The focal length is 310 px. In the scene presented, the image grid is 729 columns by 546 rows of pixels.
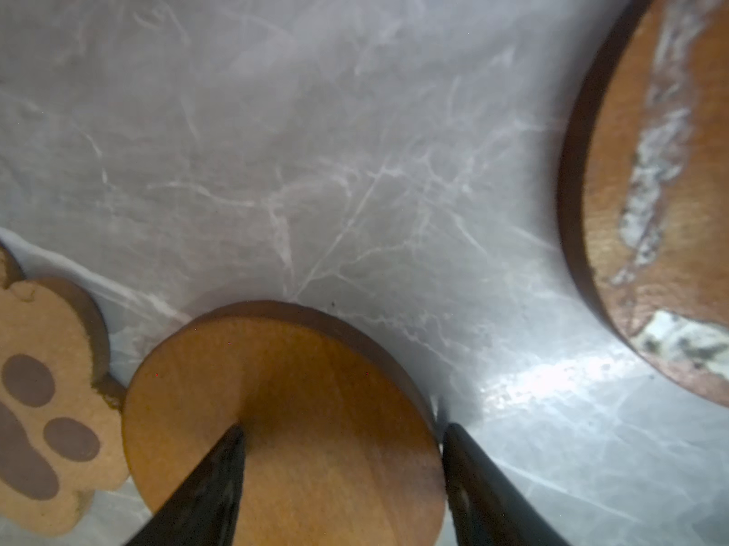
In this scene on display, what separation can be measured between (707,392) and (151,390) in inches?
5.77

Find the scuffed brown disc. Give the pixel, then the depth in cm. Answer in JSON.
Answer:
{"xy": [699, 213], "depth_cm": 6.6}

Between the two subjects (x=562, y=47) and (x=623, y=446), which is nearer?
(x=562, y=47)

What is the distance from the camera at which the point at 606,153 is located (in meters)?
0.065

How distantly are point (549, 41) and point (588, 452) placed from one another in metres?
0.105

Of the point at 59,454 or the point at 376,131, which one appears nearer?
the point at 376,131

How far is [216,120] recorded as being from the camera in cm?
8.0

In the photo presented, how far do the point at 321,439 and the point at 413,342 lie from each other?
0.038 metres

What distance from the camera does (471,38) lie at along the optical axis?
0.070 meters

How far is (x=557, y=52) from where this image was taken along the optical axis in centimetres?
7.0

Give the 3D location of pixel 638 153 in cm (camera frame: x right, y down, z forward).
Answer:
(5.4, -2.2, 6.4)

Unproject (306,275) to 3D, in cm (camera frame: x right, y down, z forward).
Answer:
(-1.7, 0.1, 9.0)

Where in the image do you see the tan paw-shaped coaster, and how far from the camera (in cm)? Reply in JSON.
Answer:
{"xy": [4, 378], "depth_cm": 10.6}

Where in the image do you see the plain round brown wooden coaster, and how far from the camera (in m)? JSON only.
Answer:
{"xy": [288, 378], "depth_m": 0.086}

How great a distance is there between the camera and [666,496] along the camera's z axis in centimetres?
9.9

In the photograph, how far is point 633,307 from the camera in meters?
0.073

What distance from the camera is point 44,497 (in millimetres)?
125

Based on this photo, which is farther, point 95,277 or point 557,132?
point 95,277

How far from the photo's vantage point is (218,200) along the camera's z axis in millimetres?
86

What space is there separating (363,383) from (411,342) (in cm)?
1.9
